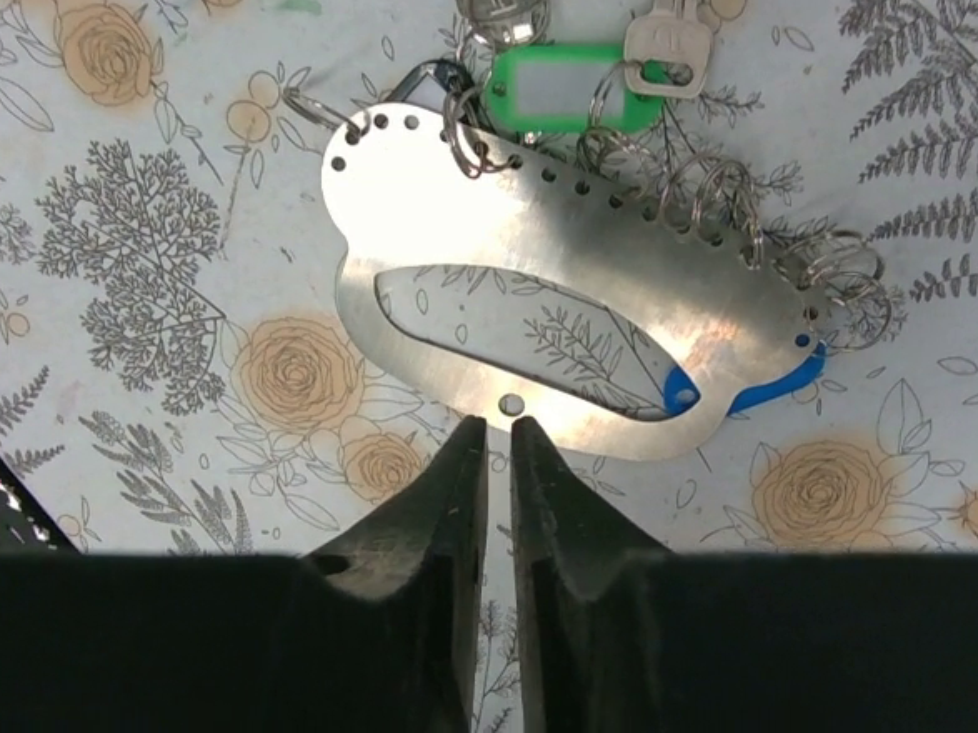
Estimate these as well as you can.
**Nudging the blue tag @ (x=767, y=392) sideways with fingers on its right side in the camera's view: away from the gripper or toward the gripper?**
Toward the gripper

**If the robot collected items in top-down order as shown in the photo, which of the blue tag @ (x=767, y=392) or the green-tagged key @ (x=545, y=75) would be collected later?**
The blue tag

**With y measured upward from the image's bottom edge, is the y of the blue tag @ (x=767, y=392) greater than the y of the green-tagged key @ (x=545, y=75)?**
No

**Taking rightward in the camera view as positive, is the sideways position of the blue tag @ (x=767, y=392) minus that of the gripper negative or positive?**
Positive

